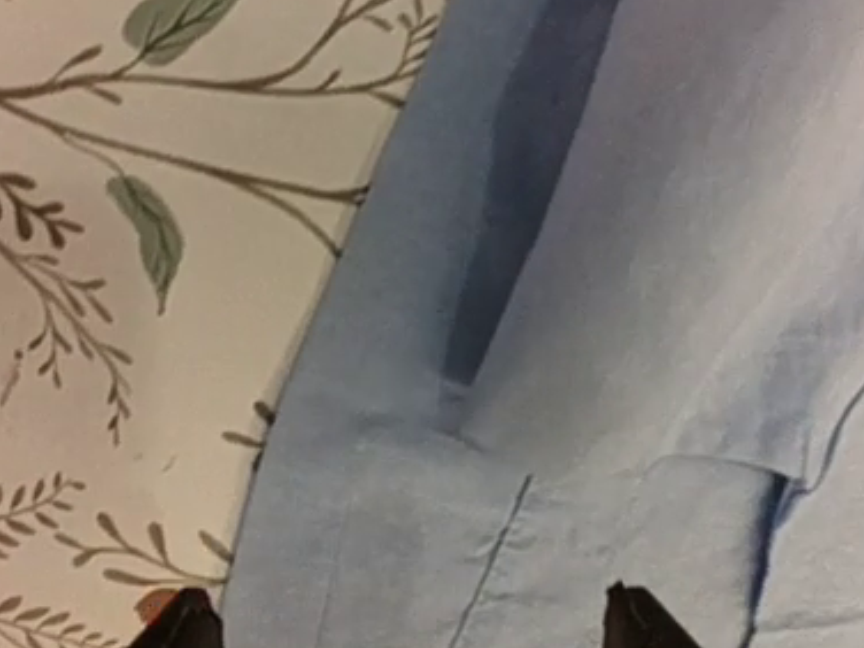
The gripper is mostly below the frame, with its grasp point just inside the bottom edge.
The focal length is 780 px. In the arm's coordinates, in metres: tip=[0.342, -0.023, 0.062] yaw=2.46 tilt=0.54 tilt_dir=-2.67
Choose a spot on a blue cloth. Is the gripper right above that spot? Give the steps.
Blue cloth: at (736, 302)
Where the gripper would land: (344, 495)
Gap right in the image ~ 0.065 m
Gap up in the image ~ 0.039 m
Image right, in the arm's axes = (cos(yaw), sin(yaw)) = (cos(2.46), sin(2.46)) = (-0.777, 0.630)
Image up, in the arm's axes = (-sin(yaw), cos(yaw)) = (-0.630, -0.777)
Move = gap right * image right + gap up * image up = 0.065 * (-0.777, 0.630) + 0.039 * (-0.630, -0.777) = (-0.075, 0.011) m
Target = tip + move = (0.342, -0.023) + (-0.075, 0.011) = (0.267, -0.012) m
Distance to move = sqrt((-0.075)**2 + 0.011**2) = 0.076 m
Lined up (within 0.02 m)? 0.076 >= 0.02, so no
